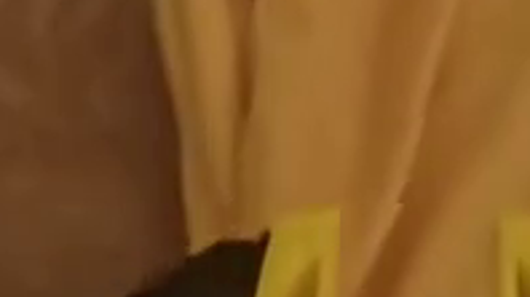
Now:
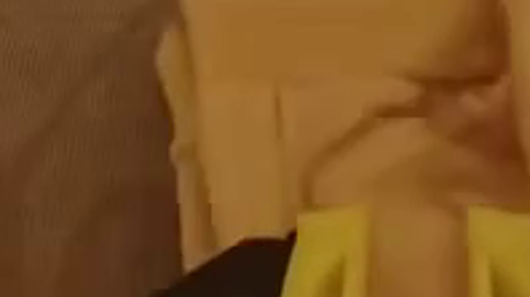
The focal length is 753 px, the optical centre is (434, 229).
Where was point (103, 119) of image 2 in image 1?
out of view
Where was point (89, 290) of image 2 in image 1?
[87, 10]
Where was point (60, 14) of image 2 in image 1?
out of view
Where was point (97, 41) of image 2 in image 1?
out of view
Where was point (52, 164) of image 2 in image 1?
out of view
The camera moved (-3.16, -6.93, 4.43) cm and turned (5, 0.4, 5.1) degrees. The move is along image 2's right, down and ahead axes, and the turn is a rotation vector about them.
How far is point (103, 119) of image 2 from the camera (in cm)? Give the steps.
In image 1: out of view, so can't triangulate
Estimated depth ≈ 25.3 cm
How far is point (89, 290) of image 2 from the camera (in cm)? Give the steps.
In image 1: (87, 10)
Lens distortion: too large to triangulate
Estimated depth ≈ 23.1 cm
